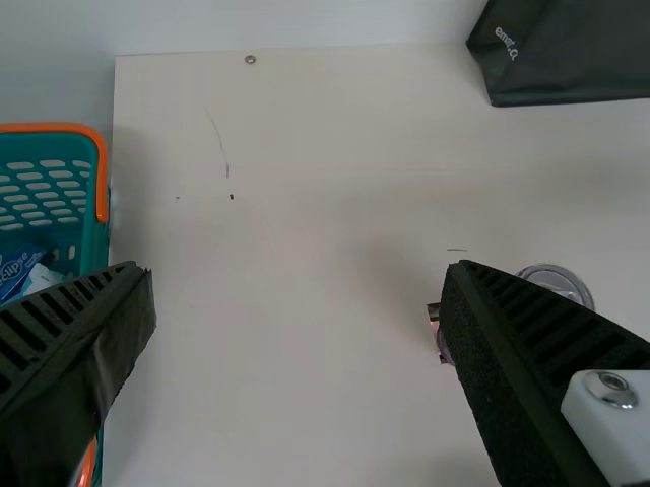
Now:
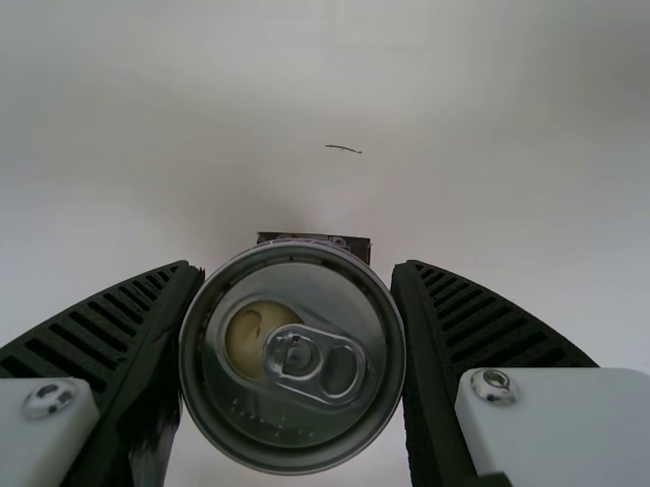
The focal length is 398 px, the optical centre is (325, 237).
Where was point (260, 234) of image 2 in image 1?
[428, 306]
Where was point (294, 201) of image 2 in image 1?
[440, 283]
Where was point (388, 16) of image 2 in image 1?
[455, 179]
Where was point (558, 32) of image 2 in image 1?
[540, 172]
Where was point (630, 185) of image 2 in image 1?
[609, 241]
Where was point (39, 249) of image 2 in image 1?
[305, 338]
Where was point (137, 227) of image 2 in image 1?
[359, 315]
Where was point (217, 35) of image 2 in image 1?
[372, 202]
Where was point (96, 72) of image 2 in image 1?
[313, 232]
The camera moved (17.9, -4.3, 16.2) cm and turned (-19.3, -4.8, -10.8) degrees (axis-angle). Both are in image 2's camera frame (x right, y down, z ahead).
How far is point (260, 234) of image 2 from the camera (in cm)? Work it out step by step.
Same point in image 1: (428, 306)
Lens distortion: small
With the camera's turn undone = (428, 306) rotated by (19.3, 4.8, 10.8) degrees = (461, 193)
Shift in x = 461 − 260 = 201 px
Pixels from centre = 461 − 325 = 136 px
Depth = (focal length × move right − pixels from centre × move ahead) / shift = (398 × 17.9 − 136 × 16.2) / 201 = (7124.2 − 2203.2) / 201 = 4921 / 201 = 24.5 cm
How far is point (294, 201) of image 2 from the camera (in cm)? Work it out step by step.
Same point in image 1: (440, 283)
Lens distortion: small
With the camera's turn undone = (440, 283) rotated by (19.3, 4.8, 10.8) degrees = (480, 173)
Shift in x = 480 − 294 = 186 px
Pixels from centre = 480 − 325 = 155 px
Depth = (focal length × move right − pixels from centre × move ahead) / shift = (398 × 17.9 − 155 × 16.2) / 186 = (7124.2 − 2511) / 186 = 4613.2 / 186 = 24.8 cm
